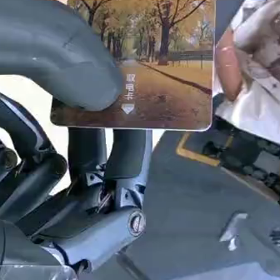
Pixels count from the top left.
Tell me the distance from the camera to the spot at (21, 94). 44 centimetres.
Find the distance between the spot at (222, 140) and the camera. 248 centimetres.
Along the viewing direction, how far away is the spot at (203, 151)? 248 centimetres.
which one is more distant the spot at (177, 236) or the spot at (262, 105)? The spot at (177, 236).
